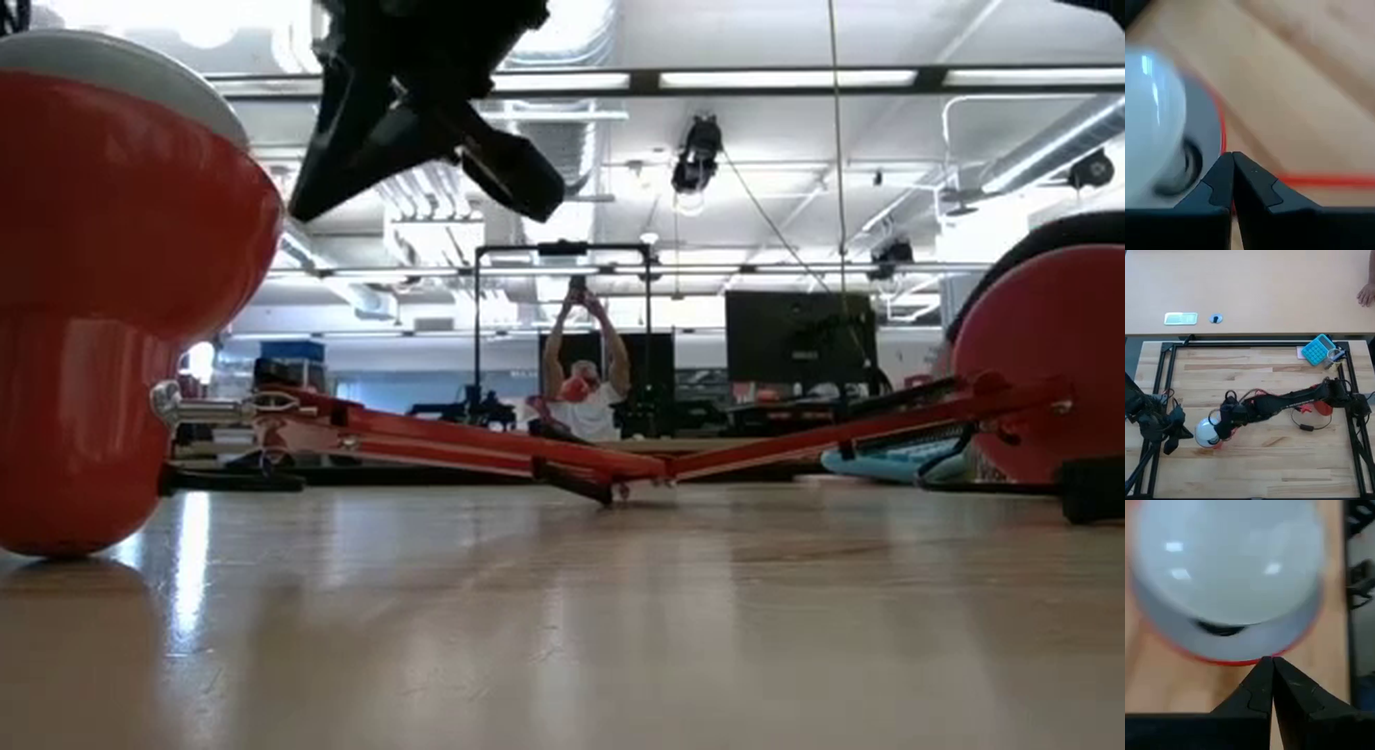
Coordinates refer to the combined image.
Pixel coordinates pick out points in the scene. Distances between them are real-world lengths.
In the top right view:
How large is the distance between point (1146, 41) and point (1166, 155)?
0.27m

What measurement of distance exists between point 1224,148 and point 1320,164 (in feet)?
0.33

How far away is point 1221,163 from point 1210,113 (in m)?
0.18

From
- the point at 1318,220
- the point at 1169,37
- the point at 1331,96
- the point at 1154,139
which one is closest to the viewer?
the point at 1318,220

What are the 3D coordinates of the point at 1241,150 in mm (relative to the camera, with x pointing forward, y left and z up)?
(251, 10, -28)

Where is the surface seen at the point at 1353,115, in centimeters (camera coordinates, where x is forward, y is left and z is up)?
(23.0, -9.6, 0.9)

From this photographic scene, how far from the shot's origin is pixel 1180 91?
12.5 centimetres

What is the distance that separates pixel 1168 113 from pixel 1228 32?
19.9 centimetres

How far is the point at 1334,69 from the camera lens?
24.2cm

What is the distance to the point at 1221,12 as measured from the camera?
0.29 meters

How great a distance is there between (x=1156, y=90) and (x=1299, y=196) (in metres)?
0.09

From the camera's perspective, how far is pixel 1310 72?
248 millimetres

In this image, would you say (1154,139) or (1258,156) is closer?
(1154,139)

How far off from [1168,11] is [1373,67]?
0.892 ft

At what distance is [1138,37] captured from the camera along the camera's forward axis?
1.060 feet

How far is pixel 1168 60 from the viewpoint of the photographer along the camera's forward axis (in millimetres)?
300

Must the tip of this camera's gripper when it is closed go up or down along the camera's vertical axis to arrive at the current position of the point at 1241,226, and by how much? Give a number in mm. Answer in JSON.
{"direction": "down", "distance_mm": 20}

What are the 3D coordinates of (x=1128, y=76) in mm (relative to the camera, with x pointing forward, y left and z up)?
(121, 69, 28)

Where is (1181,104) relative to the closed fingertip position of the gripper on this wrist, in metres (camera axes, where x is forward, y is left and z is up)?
(0.013, 0.033, 0.030)

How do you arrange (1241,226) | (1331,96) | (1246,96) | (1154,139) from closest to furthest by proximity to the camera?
(1241,226)
(1154,139)
(1331,96)
(1246,96)

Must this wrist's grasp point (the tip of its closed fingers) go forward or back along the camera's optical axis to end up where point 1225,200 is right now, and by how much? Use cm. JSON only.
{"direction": "back", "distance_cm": 4.6}

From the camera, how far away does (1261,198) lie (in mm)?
65

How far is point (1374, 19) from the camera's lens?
24.1 centimetres

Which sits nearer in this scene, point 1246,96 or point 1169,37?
point 1246,96

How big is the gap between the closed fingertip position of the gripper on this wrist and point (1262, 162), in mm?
136

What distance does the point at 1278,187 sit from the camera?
7.3 cm

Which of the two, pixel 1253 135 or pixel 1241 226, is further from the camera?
pixel 1253 135
